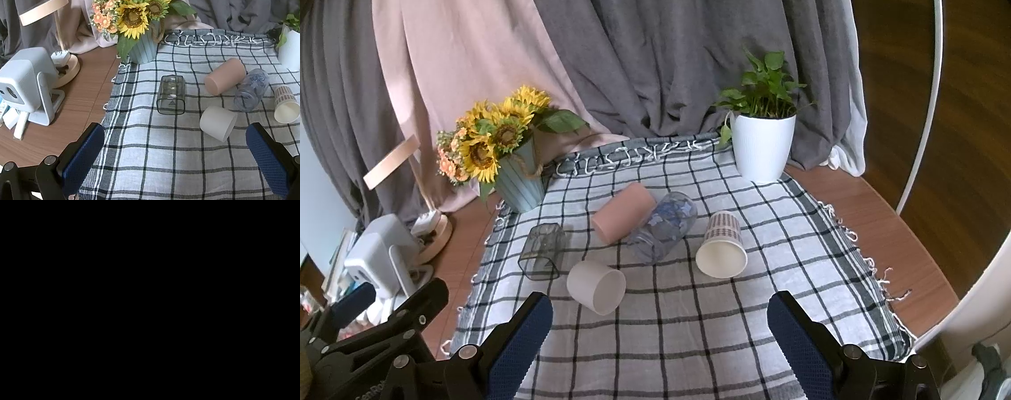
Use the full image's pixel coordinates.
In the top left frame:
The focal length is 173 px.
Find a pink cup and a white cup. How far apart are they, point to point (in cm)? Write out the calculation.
Pink cup: at (225, 80), depth ~ 44.1 cm
White cup: at (217, 123), depth ~ 32.6 cm
Offset across the image ~ 9.5 cm
Depth offset = 44.1 - 32.6 = 11.5 cm
Straight-line distance = sqrt(offset across the image**2 + depth offset**2) = sqrt(9.5**2 + 11.5**2) = 14.9 cm
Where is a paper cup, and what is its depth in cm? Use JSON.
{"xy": [286, 104], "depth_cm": 34.5}
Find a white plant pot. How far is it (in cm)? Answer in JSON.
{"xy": [296, 50], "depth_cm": 47.7}
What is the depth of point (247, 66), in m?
0.557
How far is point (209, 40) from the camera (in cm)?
66.6
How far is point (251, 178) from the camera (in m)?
0.276
